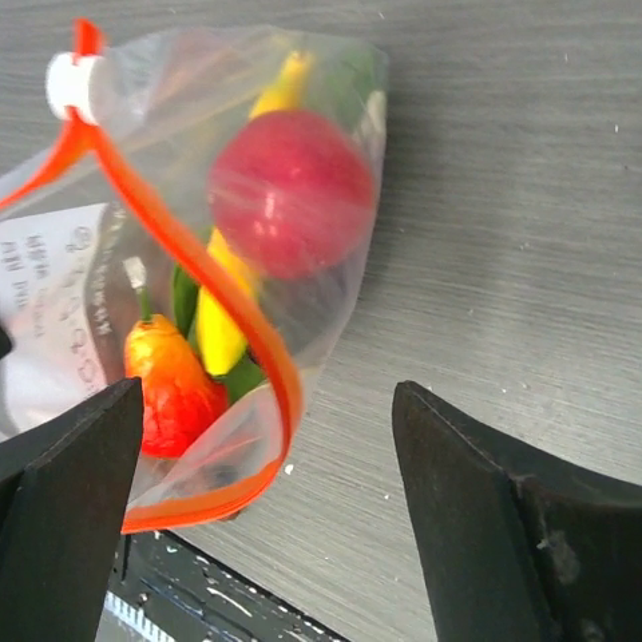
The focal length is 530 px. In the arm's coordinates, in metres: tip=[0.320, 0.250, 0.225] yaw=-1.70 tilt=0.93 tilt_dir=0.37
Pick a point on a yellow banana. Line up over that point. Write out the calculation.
Yellow banana: pixel (222, 344)
Going straight down, the gripper lands at: (275, 387)
Error right in the picture: about -0.080 m
Error up in the picture: about -0.001 m
Picture right, in the arm's axes = (cos(yaw), sin(yaw)) = (cos(-1.70), sin(-1.70)) = (-0.129, -0.992)
Picture up, in the arm's axes = (-sin(yaw), cos(yaw)) = (0.992, -0.129)
Move = error right * picture right + error up * picture up = -0.080 * (-0.129, -0.992) + (-0.001) * (0.992, -0.129) = (0.009, 0.079) m
Target = tip + move = (0.320, 0.250) + (0.009, 0.079) = (0.329, 0.329) m
Distance to move = sqrt(0.009^2 + 0.079^2) = 0.080 m
Lined up already (within 0.02 m)? 0.080 >= 0.02, so no
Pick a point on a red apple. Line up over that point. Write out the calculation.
Red apple: pixel (290, 181)
Going straight down, the gripper lands at: (275, 387)
Error right in the picture: about -0.037 m, ignoring height (the point only appears right of the landing spot because of the viewpoint)
Error up in the picture: about 0.073 m
Picture right, in the arm's axes = (cos(yaw), sin(yaw)) = (cos(-1.70), sin(-1.70)) = (-0.129, -0.992)
Picture up, in the arm's axes = (-sin(yaw), cos(yaw)) = (0.992, -0.129)
Move = error right * picture right + error up * picture up = -0.037 * (-0.129, -0.992) + 0.073 * (0.992, -0.129) = (0.077, 0.027) m
Target = tip + move = (0.320, 0.250) + (0.077, 0.027) = (0.397, 0.277) m
Distance to move = sqrt(0.077^2 + 0.027^2) = 0.082 m
Lined up already (within 0.02 m)? 0.082 >= 0.02, so no
